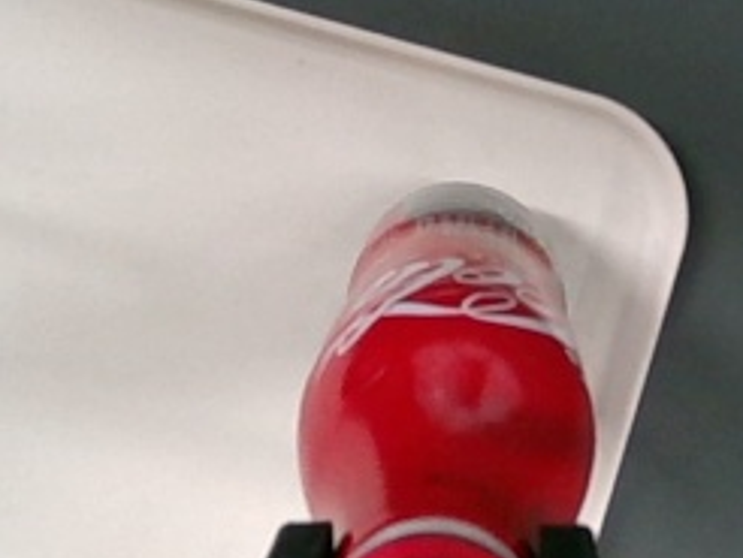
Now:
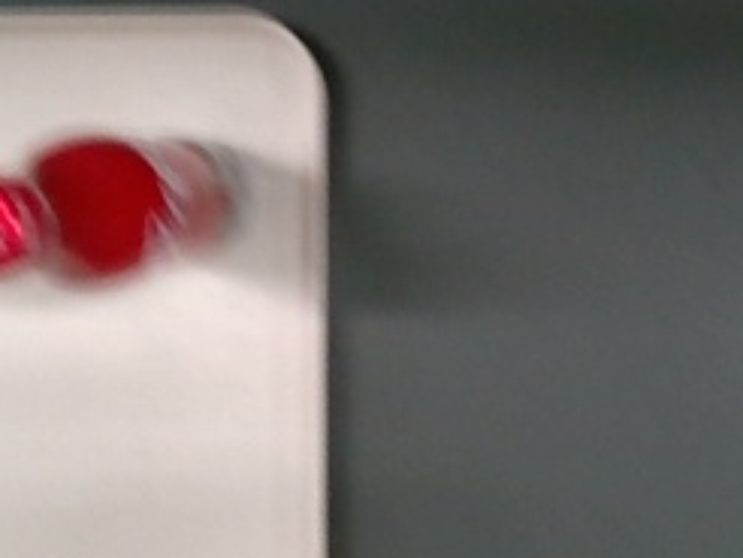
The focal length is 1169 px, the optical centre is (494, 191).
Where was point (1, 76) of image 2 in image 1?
[232, 76]
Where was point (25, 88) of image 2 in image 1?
[262, 103]
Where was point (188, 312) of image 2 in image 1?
hidden
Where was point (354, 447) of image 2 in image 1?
out of view
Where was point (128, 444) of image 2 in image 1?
out of view
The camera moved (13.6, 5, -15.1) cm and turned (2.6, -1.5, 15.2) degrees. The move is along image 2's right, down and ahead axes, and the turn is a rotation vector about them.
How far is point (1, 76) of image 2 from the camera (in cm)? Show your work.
Same point in image 1: (232, 76)
Lens distortion: small
With the camera's turn undone = (232, 76) rotated by (-2.6, 1.5, -15.2) degrees = (250, 197)
Shift in x = 250 − 1 = 249 px
Pixels from centre = 250 − 494 = -244 px
Depth = (focal length × move right − pixels from centre × move ahead) / shift = (1169 × 13.6 − (-244) × (-15.1)) / 249 = (15898.4 − 3684.4) / 249 = 12214 / 249 = 49.1 cm
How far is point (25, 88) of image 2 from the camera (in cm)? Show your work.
Same point in image 1: (262, 103)
Lens distortion: small
With the camera's turn undone = (262, 103) rotated by (-2.6, 1.5, -15.2) degrees = (286, 215)
Shift in x = 286 − 25 = 261 px
Pixels from centre = 286 − 494 = -208 px
Depth = (focal length × move right − pixels from centre × move ahead) / shift = (1169 × 13.6 − (-208) × (-15.1)) / 261 = (15898.4 − 3140.8) / 261 = 12757.6 / 261 = 48.9 cm
